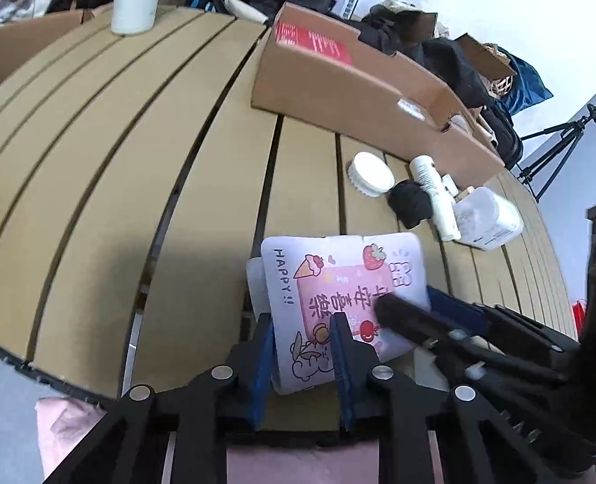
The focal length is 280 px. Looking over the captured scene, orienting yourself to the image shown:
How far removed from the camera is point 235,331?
5.35 inches

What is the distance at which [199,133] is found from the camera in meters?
0.19

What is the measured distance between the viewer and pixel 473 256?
267mm

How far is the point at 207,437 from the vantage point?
0.163ft

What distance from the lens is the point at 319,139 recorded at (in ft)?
0.79

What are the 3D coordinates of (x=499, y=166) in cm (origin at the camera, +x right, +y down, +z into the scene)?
(25.9, -10.0, 27.6)

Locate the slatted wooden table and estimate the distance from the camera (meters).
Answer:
(125, 189), 0.147 meters

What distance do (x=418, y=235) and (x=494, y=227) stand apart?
0.09m

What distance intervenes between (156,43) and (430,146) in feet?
1.14

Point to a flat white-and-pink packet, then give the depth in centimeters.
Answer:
(340, 270), 13.7 centimeters

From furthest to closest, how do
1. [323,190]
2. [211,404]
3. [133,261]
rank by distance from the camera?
[323,190]
[133,261]
[211,404]

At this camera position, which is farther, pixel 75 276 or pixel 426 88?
pixel 426 88

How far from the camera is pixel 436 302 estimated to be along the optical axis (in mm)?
150

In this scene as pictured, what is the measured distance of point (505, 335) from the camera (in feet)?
0.40

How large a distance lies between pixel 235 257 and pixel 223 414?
10.2 cm

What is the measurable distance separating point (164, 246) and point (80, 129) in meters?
0.13

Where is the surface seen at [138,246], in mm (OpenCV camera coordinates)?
(-89, 2, 136)

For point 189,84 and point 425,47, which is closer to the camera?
point 189,84

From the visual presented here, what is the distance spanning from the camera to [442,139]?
251mm
